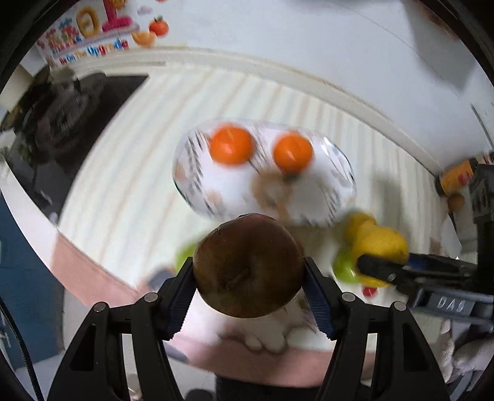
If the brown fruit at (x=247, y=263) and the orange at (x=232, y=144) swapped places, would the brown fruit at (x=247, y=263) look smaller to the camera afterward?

yes

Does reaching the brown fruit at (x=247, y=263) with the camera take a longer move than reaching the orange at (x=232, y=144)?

no

